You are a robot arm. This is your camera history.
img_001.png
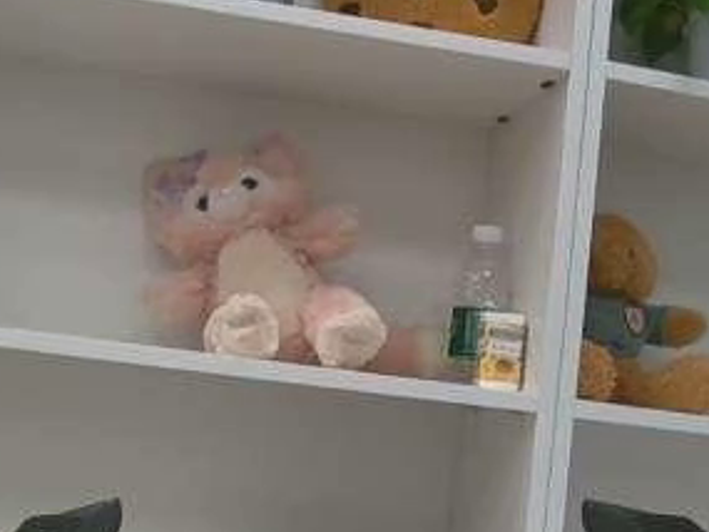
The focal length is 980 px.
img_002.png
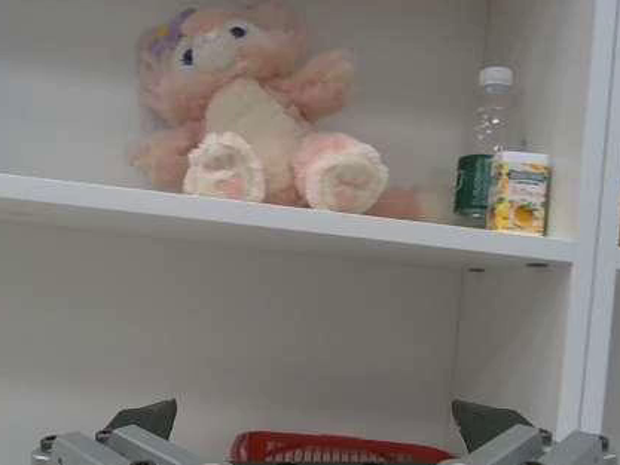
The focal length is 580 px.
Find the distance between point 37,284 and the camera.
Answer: Around 64.8 cm.
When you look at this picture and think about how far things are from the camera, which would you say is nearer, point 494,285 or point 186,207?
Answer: Point 186,207.
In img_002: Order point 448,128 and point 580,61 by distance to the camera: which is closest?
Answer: Point 580,61.
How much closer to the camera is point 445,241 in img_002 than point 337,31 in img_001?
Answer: 48.8 cm.
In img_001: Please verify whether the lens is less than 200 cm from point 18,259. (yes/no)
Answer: Yes.
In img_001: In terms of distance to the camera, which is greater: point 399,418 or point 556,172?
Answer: Point 399,418.
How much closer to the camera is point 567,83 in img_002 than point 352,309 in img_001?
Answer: 43.7 cm.
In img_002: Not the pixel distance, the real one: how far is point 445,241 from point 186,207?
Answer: Around 20.2 cm.
